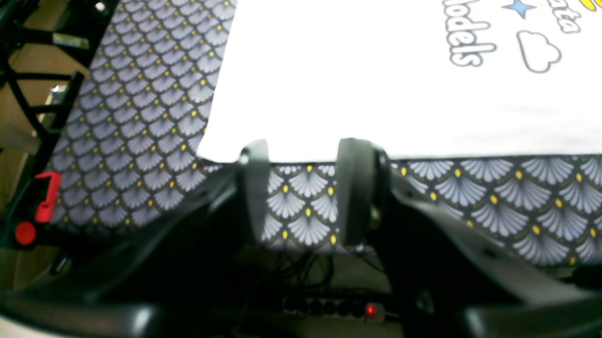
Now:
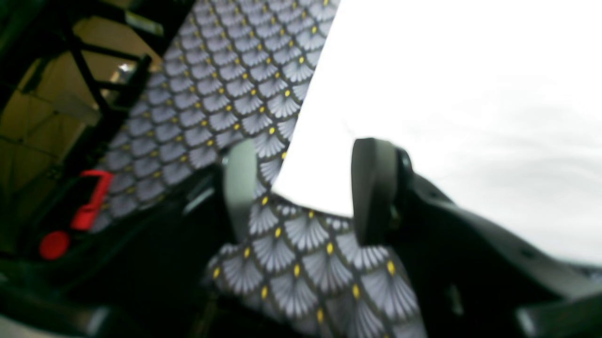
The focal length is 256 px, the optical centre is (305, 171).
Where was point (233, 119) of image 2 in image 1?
[162, 110]
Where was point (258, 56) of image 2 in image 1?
[176, 55]
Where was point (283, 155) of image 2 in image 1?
[204, 129]
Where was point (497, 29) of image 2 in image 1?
[350, 13]
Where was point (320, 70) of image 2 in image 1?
[228, 59]
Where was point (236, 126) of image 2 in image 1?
[164, 115]
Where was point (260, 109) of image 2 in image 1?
[183, 98]
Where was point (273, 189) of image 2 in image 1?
[197, 155]
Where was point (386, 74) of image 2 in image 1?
[276, 57]
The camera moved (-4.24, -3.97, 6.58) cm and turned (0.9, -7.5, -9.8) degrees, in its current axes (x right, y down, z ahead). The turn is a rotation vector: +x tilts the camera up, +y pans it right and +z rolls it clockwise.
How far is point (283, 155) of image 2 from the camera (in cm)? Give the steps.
Match in image 1: (204, 129)
Lens distortion: small
Without the rotation = (204, 129) rotated by (-0.9, 7.5, 9.8) degrees = (249, 122)
Shift in x = 249 - 283 = -34 px
Pixels from centre = 249 - 305 = -56 px
Depth = (focal length * move right - pixels from centre * move ahead) / shift = (256 * (-4.24) - (-56) * 6.58) / (-34) = (-1085.44 - (-368.48)) / (-34) = -716.96 / (-34) = 21.1 cm
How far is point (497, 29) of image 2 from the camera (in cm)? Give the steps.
Match in image 1: (350, 13)
Lens distortion: small
Without the rotation = (350, 13) rotated by (-0.9, 7.5, 9.8) degrees = (412, 26)
Shift in x = 412 - 497 = -85 px
Pixels from centre = 412 - 305 = 107 px
Depth = (focal length * move right - pixels from centre * move ahead) / shift = (256 * (-4.24) - 107 * 6.58) / (-85) = (-1085.44 - 704.06) / (-85) = -1789.5 / (-85) = 21.1 cm
